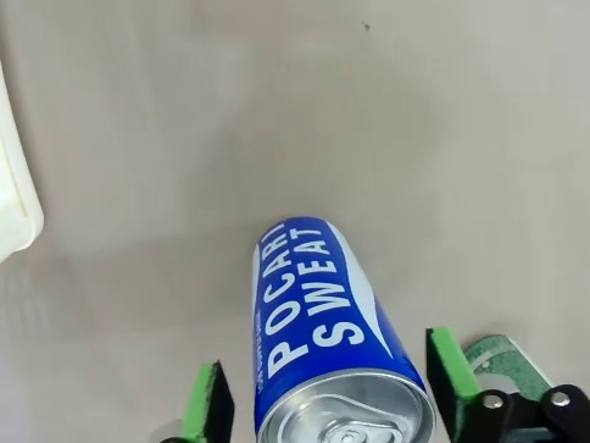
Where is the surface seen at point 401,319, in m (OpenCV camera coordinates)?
(0.066, 0.060, 0.261)

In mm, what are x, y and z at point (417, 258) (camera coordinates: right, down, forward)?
(71, 21, 248)

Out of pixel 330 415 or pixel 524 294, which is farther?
pixel 524 294

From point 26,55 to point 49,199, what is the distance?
0.08m

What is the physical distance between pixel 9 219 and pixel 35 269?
0.05m

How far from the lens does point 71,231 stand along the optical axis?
225 millimetres

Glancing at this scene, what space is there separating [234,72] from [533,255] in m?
0.21

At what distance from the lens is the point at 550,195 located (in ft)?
0.80

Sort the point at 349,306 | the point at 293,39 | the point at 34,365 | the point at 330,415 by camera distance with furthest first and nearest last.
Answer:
1. the point at 34,365
2. the point at 293,39
3. the point at 349,306
4. the point at 330,415

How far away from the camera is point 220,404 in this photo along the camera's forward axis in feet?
0.40

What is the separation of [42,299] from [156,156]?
0.387 ft

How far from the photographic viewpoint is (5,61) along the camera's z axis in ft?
0.62

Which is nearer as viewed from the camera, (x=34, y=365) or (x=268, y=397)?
(x=268, y=397)

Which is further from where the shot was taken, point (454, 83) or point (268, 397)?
point (454, 83)

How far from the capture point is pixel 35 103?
0.20m

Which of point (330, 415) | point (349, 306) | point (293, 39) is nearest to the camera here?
point (330, 415)

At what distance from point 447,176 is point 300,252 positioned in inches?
4.17

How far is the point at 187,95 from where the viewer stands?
0.680 ft

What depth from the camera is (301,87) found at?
211 mm

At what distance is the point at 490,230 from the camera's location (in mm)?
247

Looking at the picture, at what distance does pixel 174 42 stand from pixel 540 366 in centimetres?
33.0

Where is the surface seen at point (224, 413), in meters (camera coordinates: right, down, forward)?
(-0.021, 0.058, 0.123)

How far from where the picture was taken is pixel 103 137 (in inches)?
8.25
